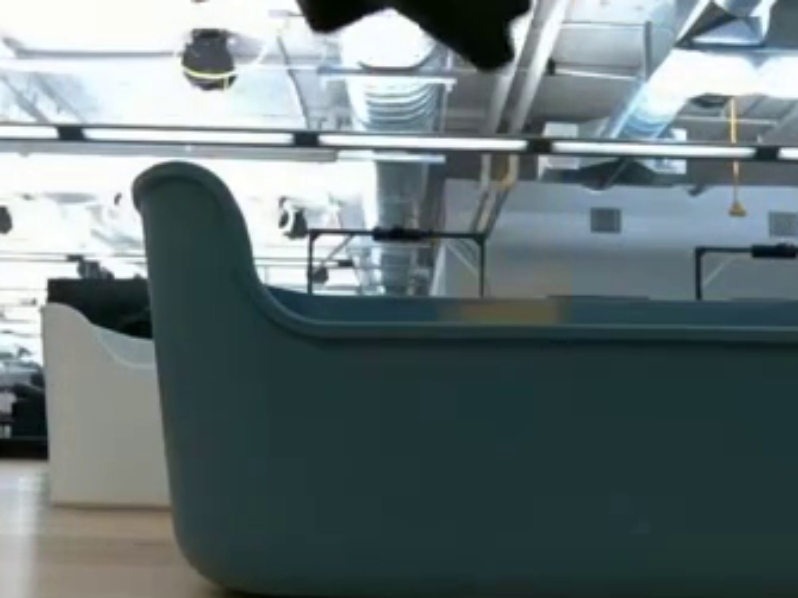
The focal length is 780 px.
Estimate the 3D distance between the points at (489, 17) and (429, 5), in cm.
3.2
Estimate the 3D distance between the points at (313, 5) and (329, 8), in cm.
2.2
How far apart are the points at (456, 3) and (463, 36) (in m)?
0.011
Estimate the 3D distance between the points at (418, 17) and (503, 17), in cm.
3.9
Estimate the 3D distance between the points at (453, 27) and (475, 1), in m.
0.024
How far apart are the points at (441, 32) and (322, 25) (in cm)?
9.1
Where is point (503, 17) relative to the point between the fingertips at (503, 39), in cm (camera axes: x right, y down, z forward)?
-0.1, 0.0, -1.4
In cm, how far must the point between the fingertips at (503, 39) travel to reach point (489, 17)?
1.4
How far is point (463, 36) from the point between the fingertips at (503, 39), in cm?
1.5
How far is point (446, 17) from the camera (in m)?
0.231
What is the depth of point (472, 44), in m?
0.229
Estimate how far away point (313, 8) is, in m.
0.292
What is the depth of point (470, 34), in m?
0.230
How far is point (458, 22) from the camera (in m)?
0.230
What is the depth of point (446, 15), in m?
0.231
